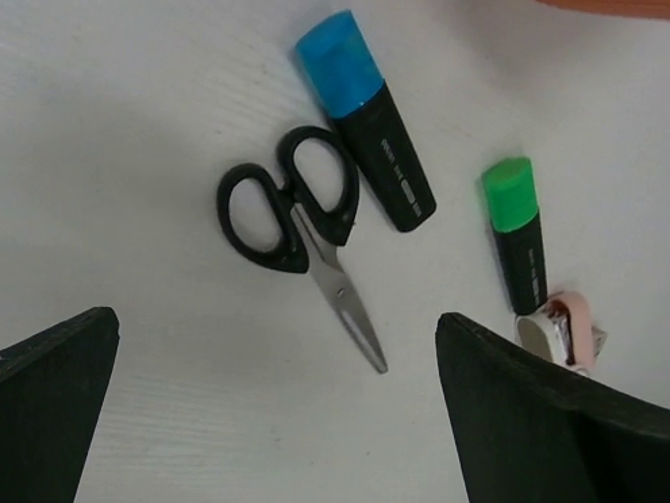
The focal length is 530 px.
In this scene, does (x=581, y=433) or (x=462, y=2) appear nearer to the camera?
(x=581, y=433)

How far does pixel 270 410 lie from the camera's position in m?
0.281

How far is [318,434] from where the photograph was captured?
0.305 m

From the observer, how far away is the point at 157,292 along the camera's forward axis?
0.727ft

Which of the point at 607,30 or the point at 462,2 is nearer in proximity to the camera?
the point at 462,2

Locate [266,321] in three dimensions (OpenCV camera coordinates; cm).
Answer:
(-3.3, 3.4, 25.5)

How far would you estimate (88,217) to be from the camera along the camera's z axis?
0.195 m

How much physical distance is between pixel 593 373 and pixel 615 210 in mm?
143

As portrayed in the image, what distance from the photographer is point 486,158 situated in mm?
275

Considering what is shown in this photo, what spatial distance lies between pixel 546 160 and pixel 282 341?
172 millimetres

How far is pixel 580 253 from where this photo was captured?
34.4 cm

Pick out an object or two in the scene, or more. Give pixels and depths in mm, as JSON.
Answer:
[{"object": "blue highlighter", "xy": [364, 137], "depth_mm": 220}, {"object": "scissors", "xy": [292, 218], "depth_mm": 230}, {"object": "green highlighter", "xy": [516, 231], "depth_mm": 286}]

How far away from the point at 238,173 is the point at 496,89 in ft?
0.440

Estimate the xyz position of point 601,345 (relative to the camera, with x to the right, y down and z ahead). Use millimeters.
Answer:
(187, 66, 384)

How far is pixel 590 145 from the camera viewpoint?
307 mm

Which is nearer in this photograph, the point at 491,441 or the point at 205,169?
the point at 491,441

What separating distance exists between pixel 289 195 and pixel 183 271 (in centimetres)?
5.6

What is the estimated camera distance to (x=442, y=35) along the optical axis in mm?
234
